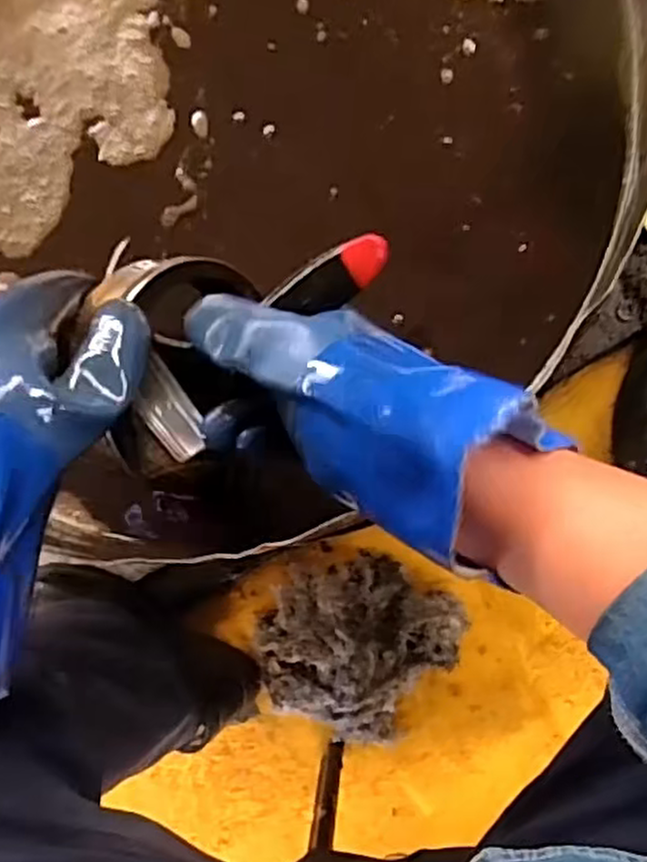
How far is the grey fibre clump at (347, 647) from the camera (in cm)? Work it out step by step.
Edges: (289, 567), (455, 665)
Physical span: about 20.0 cm
Span in the image = sqrt((455 - 289)^2 + (665 - 567)^2) = 193 px
Focal length: about 720 px
Distance = focal length * physical span / span in the image = 720 * 20.0 / 193 = 74.6 cm
